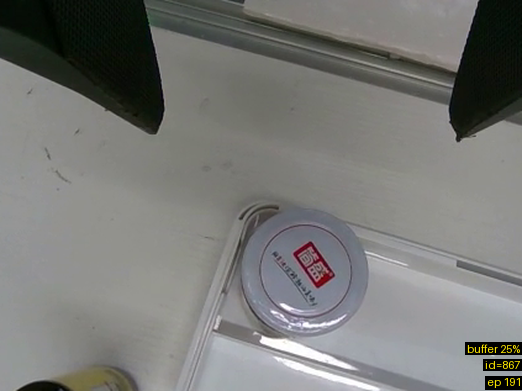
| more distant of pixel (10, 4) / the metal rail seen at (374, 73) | The metal rail seen at (374, 73). |
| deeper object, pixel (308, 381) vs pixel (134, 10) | Pixel (308, 381). |
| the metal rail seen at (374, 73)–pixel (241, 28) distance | 118 mm. |
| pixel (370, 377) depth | 312 mm. |
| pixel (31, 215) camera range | 344 mm. |
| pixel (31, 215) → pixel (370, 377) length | 255 mm. |
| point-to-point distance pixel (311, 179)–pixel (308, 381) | 140 mm. |
